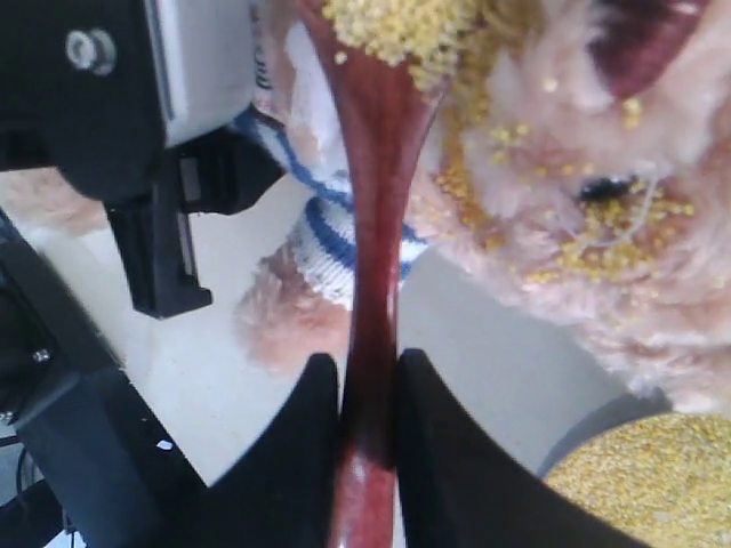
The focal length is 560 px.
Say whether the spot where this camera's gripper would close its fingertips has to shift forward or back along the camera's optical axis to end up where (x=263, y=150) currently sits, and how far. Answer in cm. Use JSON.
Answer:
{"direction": "forward", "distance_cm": 6.2}

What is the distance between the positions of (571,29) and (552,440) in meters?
0.227

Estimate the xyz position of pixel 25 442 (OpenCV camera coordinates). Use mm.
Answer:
(-281, 159, 472)

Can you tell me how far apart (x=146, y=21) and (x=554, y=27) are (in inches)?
2.36

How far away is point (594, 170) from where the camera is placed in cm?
8.9

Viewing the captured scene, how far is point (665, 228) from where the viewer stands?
10.1 cm

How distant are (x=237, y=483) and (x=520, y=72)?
0.070 meters

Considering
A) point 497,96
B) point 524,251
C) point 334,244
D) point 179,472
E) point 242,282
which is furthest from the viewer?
point 179,472

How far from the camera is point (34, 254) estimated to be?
41.8cm

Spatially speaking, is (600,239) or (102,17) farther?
(600,239)

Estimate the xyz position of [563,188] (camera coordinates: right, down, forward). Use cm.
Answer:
(3.6, -1.1, 10.1)

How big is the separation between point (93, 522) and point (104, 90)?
487mm

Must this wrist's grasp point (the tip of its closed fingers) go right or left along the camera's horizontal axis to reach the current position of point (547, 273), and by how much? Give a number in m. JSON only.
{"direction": "right", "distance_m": 0.039}

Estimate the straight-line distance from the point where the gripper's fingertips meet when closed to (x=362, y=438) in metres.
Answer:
0.017

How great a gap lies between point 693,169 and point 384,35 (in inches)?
2.14

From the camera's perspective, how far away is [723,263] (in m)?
0.100

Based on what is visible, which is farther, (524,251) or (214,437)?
(214,437)

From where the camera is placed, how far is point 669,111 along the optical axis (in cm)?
8.0

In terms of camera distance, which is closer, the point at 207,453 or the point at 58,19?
the point at 58,19

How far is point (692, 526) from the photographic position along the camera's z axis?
0.631 feet

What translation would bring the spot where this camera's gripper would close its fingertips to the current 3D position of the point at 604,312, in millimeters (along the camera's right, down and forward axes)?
(52, -19, 0)

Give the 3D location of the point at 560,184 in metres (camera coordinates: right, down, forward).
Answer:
(0.033, -0.011, 0.095)

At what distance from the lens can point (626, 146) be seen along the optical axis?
8.5cm

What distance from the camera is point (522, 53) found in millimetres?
84

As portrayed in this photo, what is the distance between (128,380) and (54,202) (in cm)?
23.6

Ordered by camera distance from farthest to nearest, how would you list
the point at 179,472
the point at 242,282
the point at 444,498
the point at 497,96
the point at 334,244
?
the point at 179,472
the point at 242,282
the point at 334,244
the point at 497,96
the point at 444,498

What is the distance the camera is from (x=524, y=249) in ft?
0.383
